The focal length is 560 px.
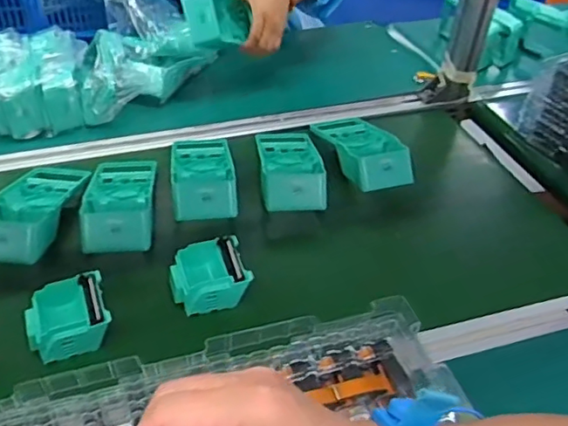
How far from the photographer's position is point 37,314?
55.8cm

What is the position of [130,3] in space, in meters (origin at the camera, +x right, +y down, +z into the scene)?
(-0.262, -0.359, 0.950)

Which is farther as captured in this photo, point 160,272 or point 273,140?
point 273,140

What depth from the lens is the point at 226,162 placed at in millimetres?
786

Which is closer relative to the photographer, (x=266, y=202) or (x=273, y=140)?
(x=266, y=202)

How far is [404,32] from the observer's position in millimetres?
1428

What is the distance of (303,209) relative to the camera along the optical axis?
0.730 meters

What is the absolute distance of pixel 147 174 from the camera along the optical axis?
2.526 feet

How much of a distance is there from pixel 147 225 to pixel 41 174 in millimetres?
206

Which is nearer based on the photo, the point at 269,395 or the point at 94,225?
the point at 269,395

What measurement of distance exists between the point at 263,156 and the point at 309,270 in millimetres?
174

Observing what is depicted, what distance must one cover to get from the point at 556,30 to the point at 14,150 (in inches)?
49.53

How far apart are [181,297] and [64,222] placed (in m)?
0.204

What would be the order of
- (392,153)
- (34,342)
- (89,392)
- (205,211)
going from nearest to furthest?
(89,392) → (34,342) → (205,211) → (392,153)

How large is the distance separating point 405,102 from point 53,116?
609 millimetres

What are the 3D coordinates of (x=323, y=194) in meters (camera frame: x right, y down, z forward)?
(0.051, -0.024, 0.736)

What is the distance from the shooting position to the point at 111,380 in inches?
15.97

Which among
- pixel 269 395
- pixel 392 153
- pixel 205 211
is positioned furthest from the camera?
pixel 392 153

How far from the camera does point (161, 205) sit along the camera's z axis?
754mm

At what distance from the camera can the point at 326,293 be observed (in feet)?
2.548

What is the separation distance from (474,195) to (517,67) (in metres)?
0.441

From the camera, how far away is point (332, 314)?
783 mm

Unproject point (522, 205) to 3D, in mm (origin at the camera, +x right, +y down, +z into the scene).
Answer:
(356, -11, 869)
